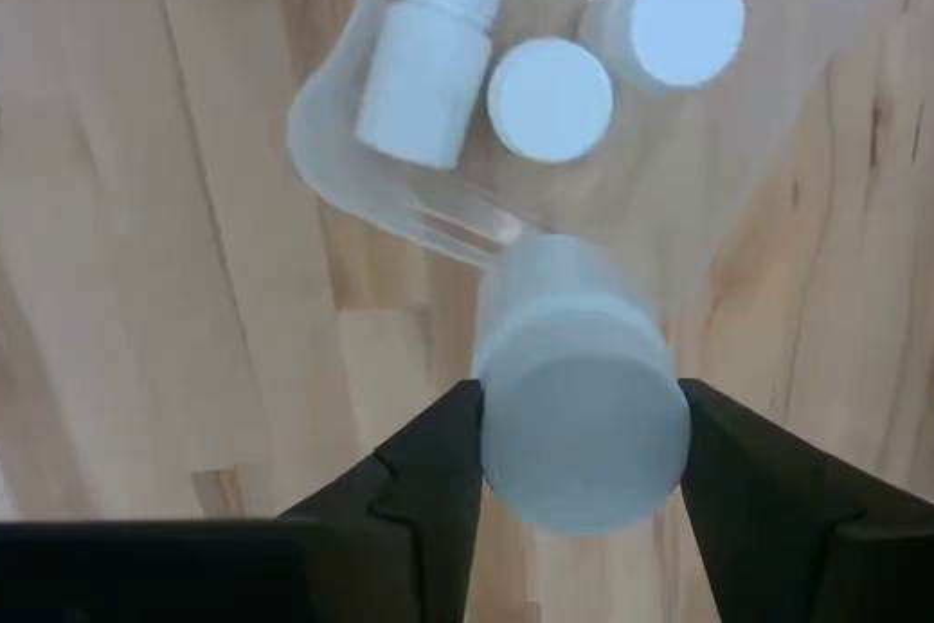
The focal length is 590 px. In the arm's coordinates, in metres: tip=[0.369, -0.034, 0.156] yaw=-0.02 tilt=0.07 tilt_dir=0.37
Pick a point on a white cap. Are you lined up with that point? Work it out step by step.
White cap: at (551, 92)
Going straight down, the gripper lands at: (581, 402)
Error right in the image ≈ 0.003 m
Error up in the image ≈ 0.056 m
Image right, in the arm's axes = (cos(yaw), sin(yaw)) = (cos(-0.02), sin(-0.02)) = (1.000, -0.020)
Image up, in the arm's axes = (-sin(yaw), cos(yaw)) = (0.020, 1.000)
Move = error right × image right + error up × image up = 0.003 × (1.000, -0.020) + 0.056 × (0.020, 1.000) = (0.004, 0.056) m
Goal = tip + move = (0.369, -0.034) + (0.004, 0.056) = (0.373, 0.022) m
Length of the move = √(0.004² + 0.056²) = 0.056 m
Lined up (within 0.02 m)? 0.056 ≥ 0.02, so no
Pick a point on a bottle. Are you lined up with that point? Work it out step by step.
Bottle: at (432, 53)
Going straight down, the gripper lands at: (581, 402)
Error right in the image ≈ -0.035 m
Error up in the image ≈ 0.068 m
Image right, in the arm's axes = (cos(yaw), sin(yaw)) = (cos(-0.02), sin(-0.02)) = (1.000, -0.020)
Image up, in the arm's axes = (-sin(yaw), cos(yaw)) = (0.020, 1.000)
Move = error right × image right + error up × image up = -0.035 × (1.000, -0.020) + 0.068 × (0.020, 1.000) = (-0.034, 0.069) m
Goal = tip + move = (0.369, -0.034) + (-0.034, 0.069) = (0.335, 0.035) m
Length of the move = √((-0.034)² + 0.069²) = 0.077 m
Lined up (within 0.02 m)? 0.077 ≥ 0.02, so no
